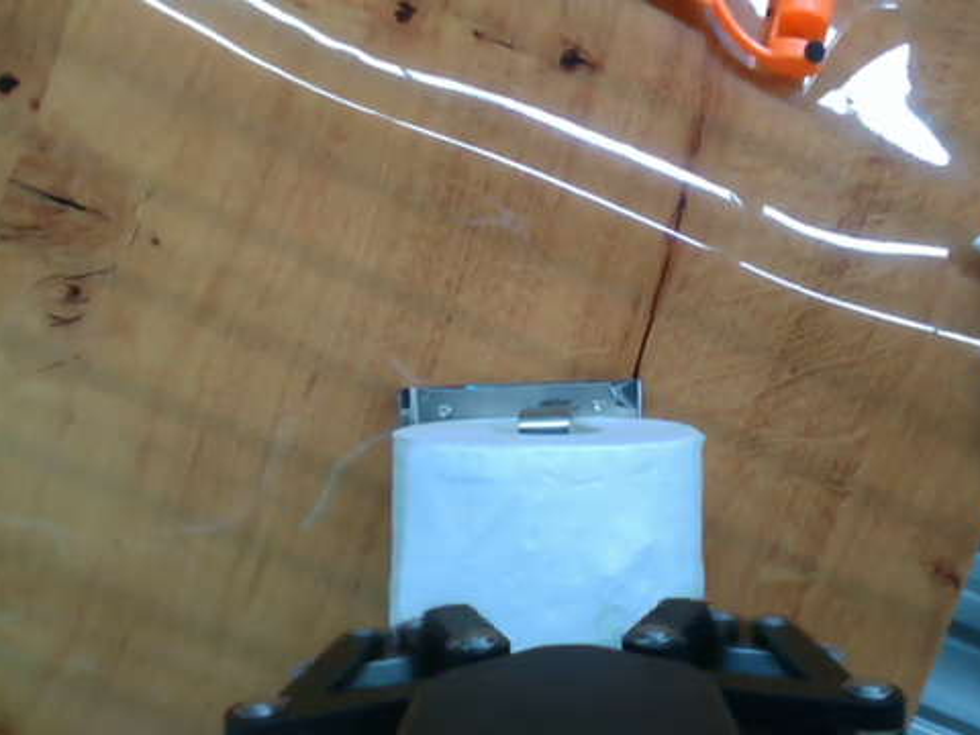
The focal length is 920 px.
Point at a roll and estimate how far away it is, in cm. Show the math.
Position in the image: (546, 519)
Edges: (393, 534), (701, 534)
Span in pixels = 701 - 393 = 308 px
True span: about 10.0 cm
Depth = focal length * true span / span in pixels = 920 * 10.0 / 308 = 29.9 cm
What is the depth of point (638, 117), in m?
0.397
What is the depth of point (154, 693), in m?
0.383
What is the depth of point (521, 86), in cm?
39.4
